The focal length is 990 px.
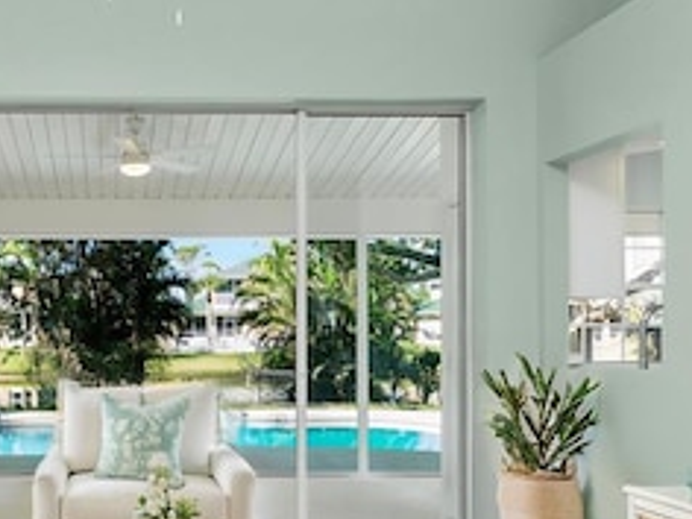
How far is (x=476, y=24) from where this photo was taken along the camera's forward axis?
5790 millimetres

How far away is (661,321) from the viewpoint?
4755 millimetres

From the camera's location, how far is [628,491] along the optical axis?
13.6 feet

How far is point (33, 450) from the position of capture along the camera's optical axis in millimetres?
5441

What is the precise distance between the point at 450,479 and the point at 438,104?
2170 millimetres

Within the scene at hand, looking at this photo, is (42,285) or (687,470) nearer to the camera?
(687,470)

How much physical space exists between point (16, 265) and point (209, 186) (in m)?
1.21

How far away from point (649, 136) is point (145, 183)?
8.50 ft

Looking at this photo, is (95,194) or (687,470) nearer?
(687,470)

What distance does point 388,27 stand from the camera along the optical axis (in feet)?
18.6

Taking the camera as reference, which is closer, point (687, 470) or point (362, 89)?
point (687, 470)

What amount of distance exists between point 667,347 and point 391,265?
69.5 inches

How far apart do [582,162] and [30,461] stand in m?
3.45

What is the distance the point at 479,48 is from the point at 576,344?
1.69m

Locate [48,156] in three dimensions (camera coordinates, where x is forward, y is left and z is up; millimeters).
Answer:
(5573, 1721, 601)

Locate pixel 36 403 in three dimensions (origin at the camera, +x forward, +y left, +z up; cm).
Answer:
(541, 176, -82)

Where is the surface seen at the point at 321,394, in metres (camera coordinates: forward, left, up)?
(5.78, 0.16, -0.79)

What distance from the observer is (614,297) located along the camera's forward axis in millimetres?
5436

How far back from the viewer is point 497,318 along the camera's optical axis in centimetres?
571

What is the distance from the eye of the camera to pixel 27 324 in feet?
17.8

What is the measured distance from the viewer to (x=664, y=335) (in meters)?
4.69
